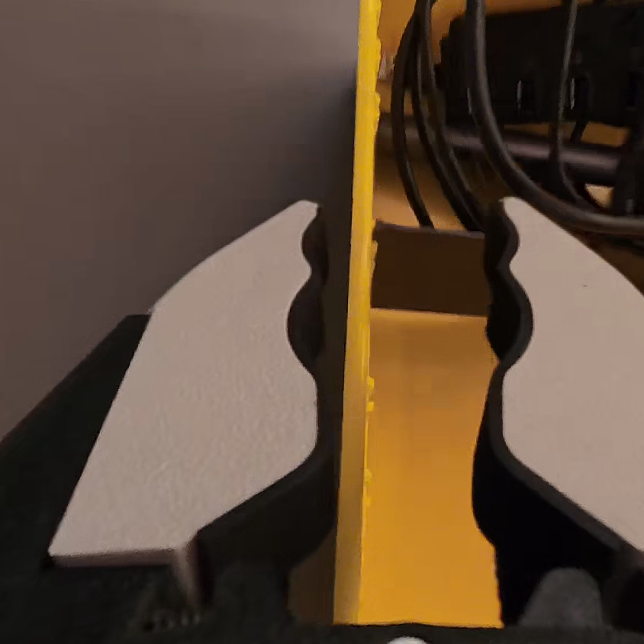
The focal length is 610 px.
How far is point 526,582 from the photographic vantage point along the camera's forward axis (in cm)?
21.0

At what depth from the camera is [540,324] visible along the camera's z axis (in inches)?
3.49

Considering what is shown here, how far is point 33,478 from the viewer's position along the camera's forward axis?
3.03 inches

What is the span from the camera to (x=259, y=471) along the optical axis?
2.93 inches

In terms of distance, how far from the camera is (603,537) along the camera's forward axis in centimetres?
6.3

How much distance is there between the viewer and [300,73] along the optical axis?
28.5 centimetres

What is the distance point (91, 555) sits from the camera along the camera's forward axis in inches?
2.73

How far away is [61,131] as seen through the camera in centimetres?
27.1
